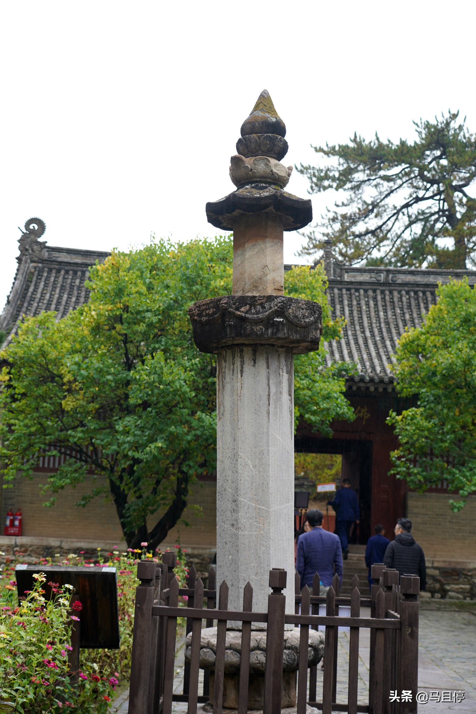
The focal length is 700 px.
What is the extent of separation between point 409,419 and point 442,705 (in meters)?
5.86

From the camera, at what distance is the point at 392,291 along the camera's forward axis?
692 inches

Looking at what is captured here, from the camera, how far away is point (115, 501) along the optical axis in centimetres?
1187

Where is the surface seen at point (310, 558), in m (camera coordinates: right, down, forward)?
(0.76, 2.11, 7.33)

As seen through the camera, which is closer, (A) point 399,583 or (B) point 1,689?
(B) point 1,689

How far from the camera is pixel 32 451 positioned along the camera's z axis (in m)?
11.5

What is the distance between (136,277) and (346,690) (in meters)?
6.46

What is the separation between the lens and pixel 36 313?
15773mm

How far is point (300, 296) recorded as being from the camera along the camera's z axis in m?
11.5

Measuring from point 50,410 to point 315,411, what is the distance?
429 centimetres

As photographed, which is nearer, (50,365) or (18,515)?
(50,365)

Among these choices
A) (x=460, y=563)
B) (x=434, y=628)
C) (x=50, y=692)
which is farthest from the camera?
(x=460, y=563)

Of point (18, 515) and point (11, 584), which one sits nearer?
point (11, 584)

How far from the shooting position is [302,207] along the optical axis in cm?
481

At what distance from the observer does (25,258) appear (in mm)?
17000

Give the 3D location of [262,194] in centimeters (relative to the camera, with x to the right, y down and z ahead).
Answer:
(16, -109, 469)

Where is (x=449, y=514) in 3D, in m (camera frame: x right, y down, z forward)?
(4.21, 3.14, 13.98)

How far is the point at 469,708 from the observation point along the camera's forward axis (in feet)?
20.0

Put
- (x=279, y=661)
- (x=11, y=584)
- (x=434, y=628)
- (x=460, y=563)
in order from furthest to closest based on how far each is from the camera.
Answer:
(x=460, y=563), (x=434, y=628), (x=11, y=584), (x=279, y=661)

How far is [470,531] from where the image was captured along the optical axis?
13938mm

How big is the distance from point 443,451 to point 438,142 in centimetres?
1479

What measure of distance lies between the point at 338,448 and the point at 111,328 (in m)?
7.39

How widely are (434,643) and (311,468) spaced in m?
14.9
